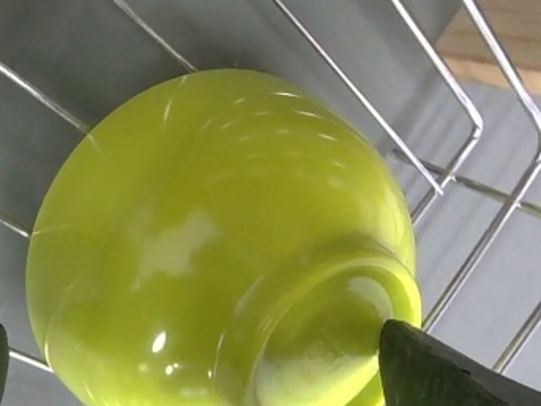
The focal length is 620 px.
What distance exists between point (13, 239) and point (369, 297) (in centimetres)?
10.4

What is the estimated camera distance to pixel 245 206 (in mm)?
133

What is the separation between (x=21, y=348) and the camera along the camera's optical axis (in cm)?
18.7

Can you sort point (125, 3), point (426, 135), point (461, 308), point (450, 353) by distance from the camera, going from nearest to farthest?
point (450, 353) < point (125, 3) < point (426, 135) < point (461, 308)

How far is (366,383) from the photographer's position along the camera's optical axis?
15.2 cm

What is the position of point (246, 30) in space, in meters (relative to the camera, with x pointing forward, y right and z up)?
(0.200, -0.008, 0.054)

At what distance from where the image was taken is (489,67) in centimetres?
23.1

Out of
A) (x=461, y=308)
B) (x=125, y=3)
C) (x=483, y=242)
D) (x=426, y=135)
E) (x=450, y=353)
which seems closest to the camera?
(x=450, y=353)

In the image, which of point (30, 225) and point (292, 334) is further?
point (30, 225)

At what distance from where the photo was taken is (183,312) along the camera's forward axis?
128 mm

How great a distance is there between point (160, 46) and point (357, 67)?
7.9cm

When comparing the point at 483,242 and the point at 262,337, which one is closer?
the point at 262,337

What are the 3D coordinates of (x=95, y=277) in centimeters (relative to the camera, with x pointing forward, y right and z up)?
(13.6, -4.0, -1.7)

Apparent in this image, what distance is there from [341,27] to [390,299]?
0.360 feet

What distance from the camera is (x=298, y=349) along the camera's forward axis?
0.134m

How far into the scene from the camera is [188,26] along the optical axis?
0.616 ft

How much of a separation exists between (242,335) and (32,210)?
0.085 m

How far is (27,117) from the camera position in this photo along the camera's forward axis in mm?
168

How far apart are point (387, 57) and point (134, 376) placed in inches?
6.19

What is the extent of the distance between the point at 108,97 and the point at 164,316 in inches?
3.11

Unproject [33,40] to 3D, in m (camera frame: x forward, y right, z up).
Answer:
(0.163, -0.063, 0.044)

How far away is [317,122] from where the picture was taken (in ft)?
0.498
